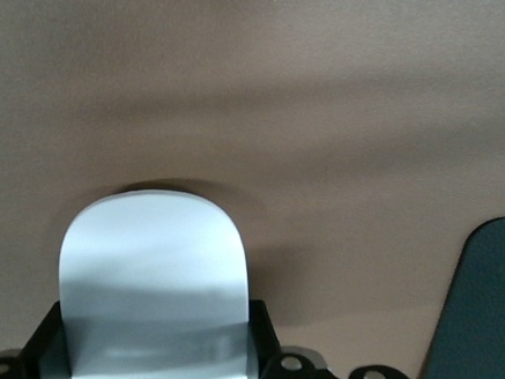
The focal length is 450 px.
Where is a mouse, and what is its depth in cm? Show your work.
Location: (155, 285)
Opposite edges: (60, 306), (247, 306)
Span in pixels = 247 − 60 = 187 px
Physical span ≈ 5.8 cm
Depth = focal length × physical span / span in pixels = 450 × 5.8 / 187 = 14.0 cm
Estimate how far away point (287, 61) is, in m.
0.125
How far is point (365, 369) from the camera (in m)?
0.108
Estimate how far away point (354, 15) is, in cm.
12.0
